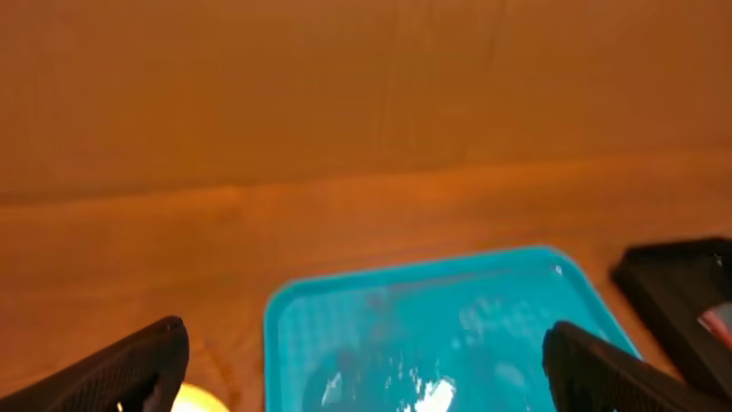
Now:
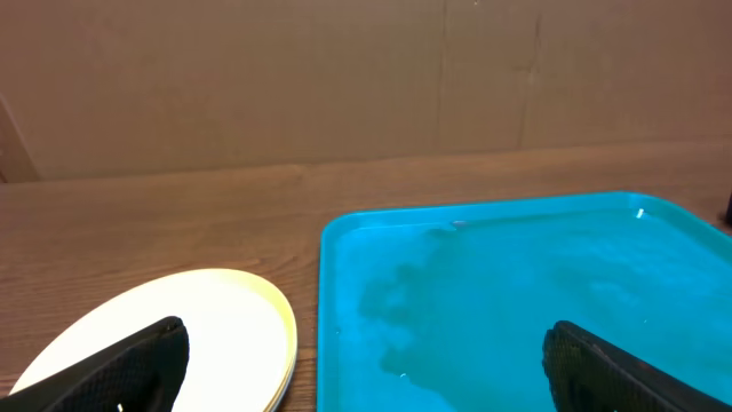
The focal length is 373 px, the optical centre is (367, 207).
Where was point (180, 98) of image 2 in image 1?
[84, 125]
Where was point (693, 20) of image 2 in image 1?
[634, 56]
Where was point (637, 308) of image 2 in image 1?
[528, 393]
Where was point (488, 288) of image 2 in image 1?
[414, 375]
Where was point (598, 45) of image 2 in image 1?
[545, 75]
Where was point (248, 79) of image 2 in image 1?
[168, 105]
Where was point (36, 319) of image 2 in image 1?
out of view
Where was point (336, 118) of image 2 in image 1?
[273, 142]
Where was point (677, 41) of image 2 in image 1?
[616, 74]
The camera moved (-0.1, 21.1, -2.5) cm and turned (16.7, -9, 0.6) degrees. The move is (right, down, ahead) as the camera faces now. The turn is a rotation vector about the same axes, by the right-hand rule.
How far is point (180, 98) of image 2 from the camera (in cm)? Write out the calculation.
In image 1: (84, 125)
Lens distortion: small
Corrected for the turn = (84, 125) rotated by (-16.7, 9, -0.6) degrees = (171, 240)
Disparity in y = 240 − 98 = 142 px
Pixels from centre = 240 − 207 = 33 px
Depth = (focal length × move down − pixels from centre × move ahead) ÷ disparity = (373 × 21.1 − 33 × (-2.5)) ÷ 142 = (7870.3 − (-82.5)) ÷ 142 = 7952.8 ÷ 142 = 56.0 cm
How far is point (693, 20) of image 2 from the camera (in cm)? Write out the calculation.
In image 1: (634, 56)
Lens distortion: small
Corrected for the turn = (634, 56) rotated by (-16.7, 9, -0.6) degrees = (707, 158)
Disparity in y = 158 − 20 = 138 px
Pixels from centre = 158 − 207 = -49 px
Depth = (focal length × move down − pixels from centre × move ahead) ÷ disparity = (373 × 21.1 − (-49) × (-2.5)) ÷ 138 = (7870.3 − 122.5) ÷ 138 = 7747.8 ÷ 138 = 56.1 cm
